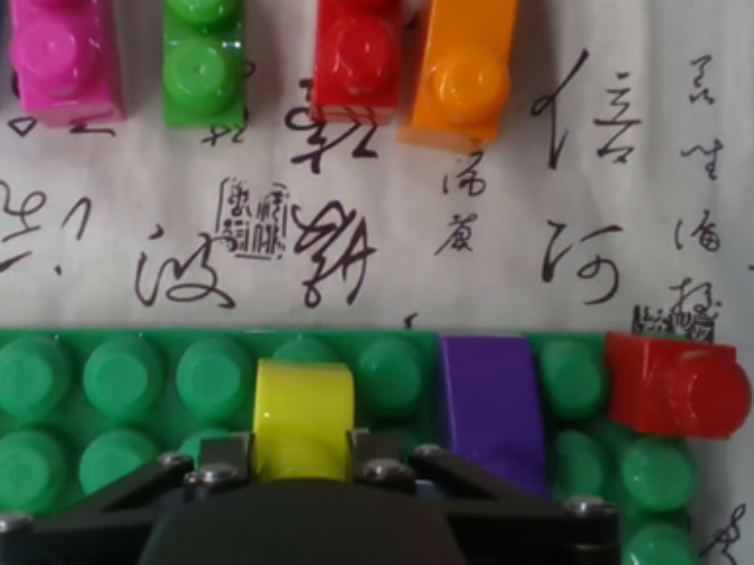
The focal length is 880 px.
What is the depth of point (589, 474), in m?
0.31
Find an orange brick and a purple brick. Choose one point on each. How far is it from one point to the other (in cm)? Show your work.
Orange brick: at (468, 20), depth ≈ 32.2 cm
Purple brick: at (490, 410), depth ≈ 29.7 cm
Gap in the image plane ≈ 13.7 cm
Depth gap = 32.2 − 29.7 = 2.5 cm
Total distance = √(gap in the image plane² + depth gap²) = √(13.7² + 2.5²) = 13.9 cm
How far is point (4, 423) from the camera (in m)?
0.31
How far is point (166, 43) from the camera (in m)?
0.33
